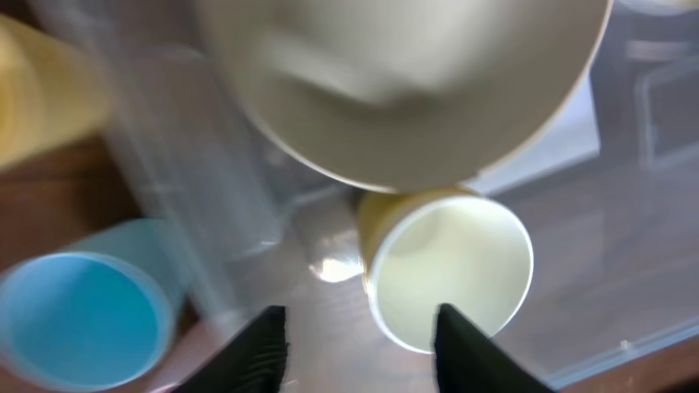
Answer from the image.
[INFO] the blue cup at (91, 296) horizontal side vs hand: left
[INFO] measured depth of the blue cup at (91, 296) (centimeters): 21.4
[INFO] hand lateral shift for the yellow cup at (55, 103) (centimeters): left by 13.9
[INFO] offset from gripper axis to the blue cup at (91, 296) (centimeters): left by 15.8 and down by 7.6
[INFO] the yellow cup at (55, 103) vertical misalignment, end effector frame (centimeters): up by 3.9
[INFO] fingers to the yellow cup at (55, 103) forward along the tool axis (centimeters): 9.6
